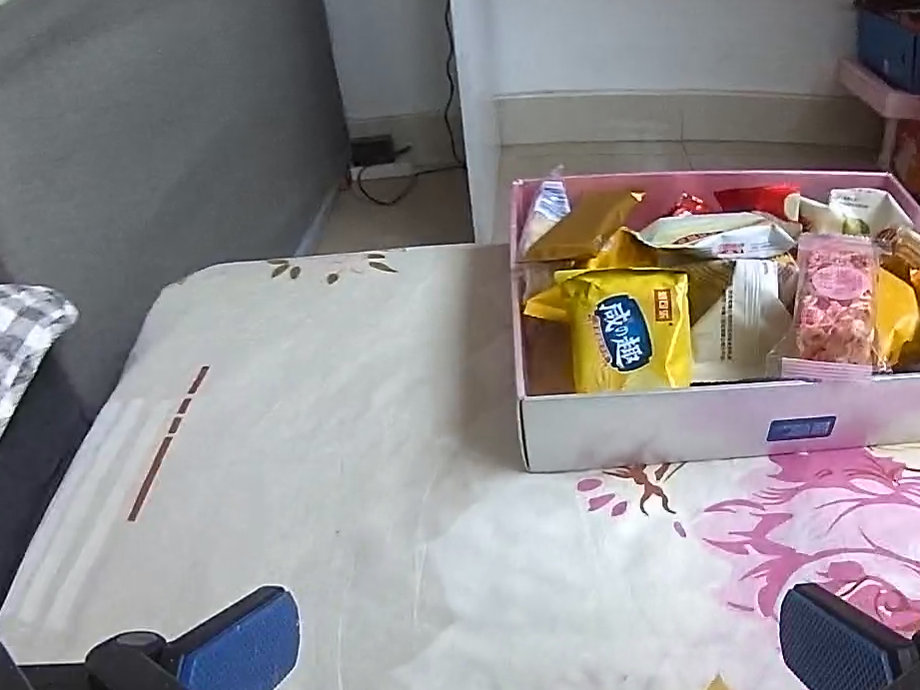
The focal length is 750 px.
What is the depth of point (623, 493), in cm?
32.3
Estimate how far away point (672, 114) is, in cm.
122.3
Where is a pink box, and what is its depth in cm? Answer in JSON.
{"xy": [707, 421], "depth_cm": 31.4}
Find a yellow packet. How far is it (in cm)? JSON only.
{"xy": [630, 319], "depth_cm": 32.8}
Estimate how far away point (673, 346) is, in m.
0.328
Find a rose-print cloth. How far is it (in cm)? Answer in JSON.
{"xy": [308, 426], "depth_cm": 36.1}
